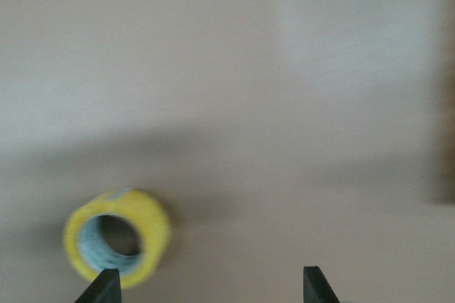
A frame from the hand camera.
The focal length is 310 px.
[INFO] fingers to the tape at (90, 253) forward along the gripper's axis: 16.4 centimetres
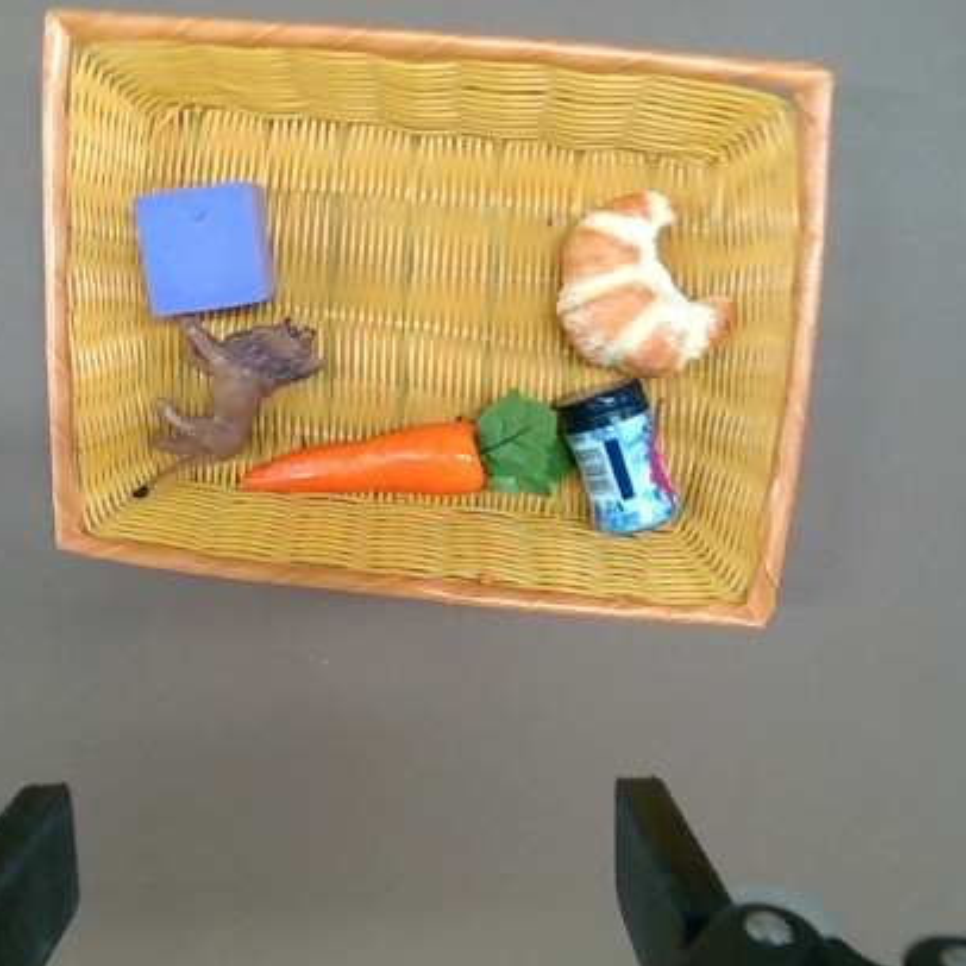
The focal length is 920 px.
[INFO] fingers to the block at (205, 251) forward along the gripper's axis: 32.7 centimetres
